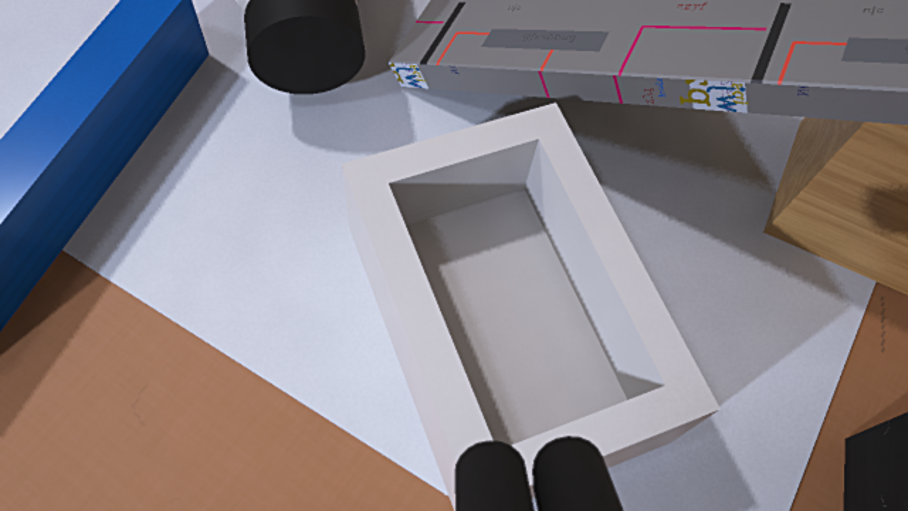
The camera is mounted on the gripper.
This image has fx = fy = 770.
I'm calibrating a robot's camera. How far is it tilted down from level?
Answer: 64 degrees
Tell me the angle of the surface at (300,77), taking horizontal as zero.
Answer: 90 degrees
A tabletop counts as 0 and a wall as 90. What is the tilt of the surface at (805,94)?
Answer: 90 degrees
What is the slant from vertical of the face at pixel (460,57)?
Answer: 63 degrees
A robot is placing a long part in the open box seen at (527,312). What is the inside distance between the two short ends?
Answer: 6.3 centimetres
